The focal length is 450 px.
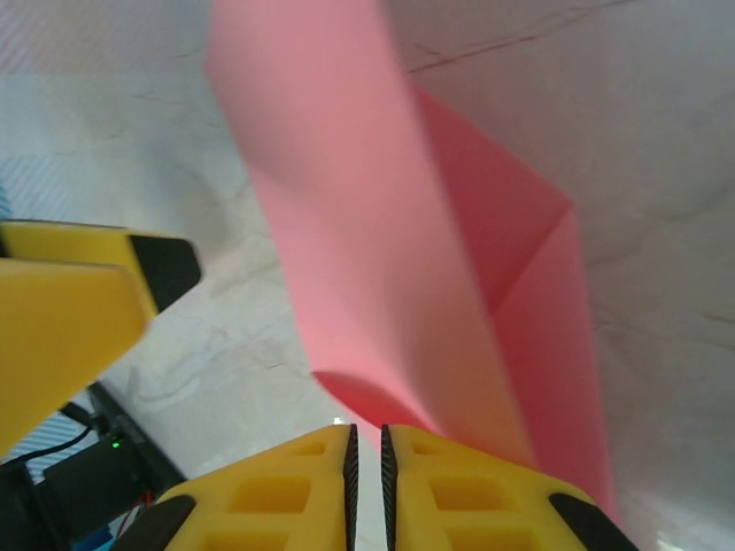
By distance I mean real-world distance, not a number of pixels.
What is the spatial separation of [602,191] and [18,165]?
0.460m

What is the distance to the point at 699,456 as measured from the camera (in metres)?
0.078

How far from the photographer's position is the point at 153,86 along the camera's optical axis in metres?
0.172

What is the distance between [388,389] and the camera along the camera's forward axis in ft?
0.425

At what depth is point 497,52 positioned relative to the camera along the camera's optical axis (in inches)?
3.16

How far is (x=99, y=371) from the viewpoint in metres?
0.083

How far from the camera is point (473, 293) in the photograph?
0.099 m

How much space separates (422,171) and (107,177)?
0.677 ft

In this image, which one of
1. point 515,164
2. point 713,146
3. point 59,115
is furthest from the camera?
point 59,115

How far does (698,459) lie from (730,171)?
0.163 feet

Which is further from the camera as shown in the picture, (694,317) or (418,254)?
(418,254)

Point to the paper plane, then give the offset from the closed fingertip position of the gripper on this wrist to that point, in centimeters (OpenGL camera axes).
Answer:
(380, 253), offset (0.3, 4.1, -2.3)

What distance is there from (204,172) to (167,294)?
46mm

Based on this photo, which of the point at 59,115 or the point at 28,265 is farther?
the point at 59,115

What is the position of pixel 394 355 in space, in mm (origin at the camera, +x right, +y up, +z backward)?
(9, -21, -123)

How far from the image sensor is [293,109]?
12.2 centimetres

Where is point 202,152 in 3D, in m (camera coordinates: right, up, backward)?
(-0.057, 0.045, -0.162)

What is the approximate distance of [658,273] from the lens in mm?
73
